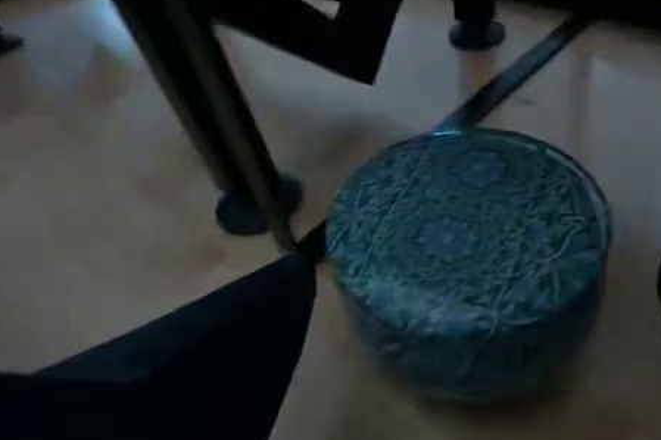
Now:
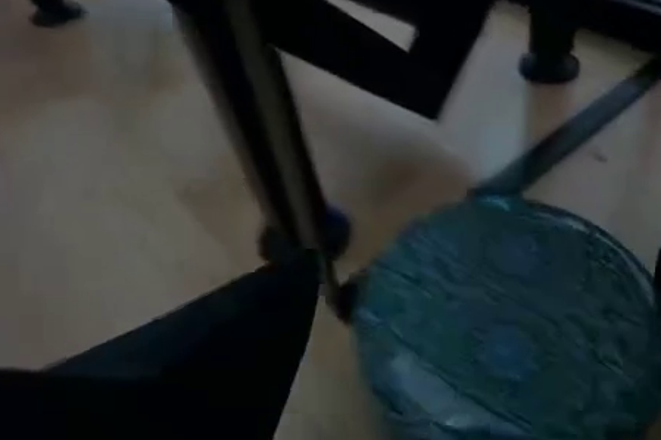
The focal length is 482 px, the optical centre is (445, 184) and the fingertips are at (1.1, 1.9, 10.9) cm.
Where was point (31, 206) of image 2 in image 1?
out of view
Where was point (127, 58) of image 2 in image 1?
[70, 76]
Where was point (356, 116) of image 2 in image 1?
[303, 100]
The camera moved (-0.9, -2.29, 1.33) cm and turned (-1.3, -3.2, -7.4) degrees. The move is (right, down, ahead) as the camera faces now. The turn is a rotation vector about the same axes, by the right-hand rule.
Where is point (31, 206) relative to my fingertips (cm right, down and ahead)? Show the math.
Match in image 1: out of view, so can't triangulate
Depth: about 18.3 cm
Right of the camera: about -16.0 cm
Down from the camera: about 0.9 cm
Offset = (right, down, depth) - fingertips = (-16.0, 0.9, 18.3) - (1.1, 1.9, 10.9) = (-17.1, -1.0, 7.4) cm
If I closed now, would that point be between the fingertips? no
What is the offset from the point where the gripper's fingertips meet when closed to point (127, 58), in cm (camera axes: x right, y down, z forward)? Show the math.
Match in image 1: (70, 76)
Lens distortion: small
Corrected for the turn = (70, 76) rotated by (1.3, 3.2, 7.4) degrees = (126, 25)
Disparity in y = 25 - 58 = -33 px
Pixels from centre = 25 - 184 = -159 px
Depth = (focal length * move down - pixels from centre * move ahead) / disparity = (482 * (-2.29) - (-159) * 1.33) / (-33) = (-1103.78 - (-211.47)) / (-33) = -892.31 / (-33) = 27.0 cm
Right of the camera: about -18.1 cm
Down from the camera: about -7.2 cm
Offset = (right, down, depth) - fingertips = (-18.1, -7.2, 27.0) - (1.1, 1.9, 10.9) = (-19.2, -9.1, 16.1) cm
If I closed now, would that point be between the fingertips? no
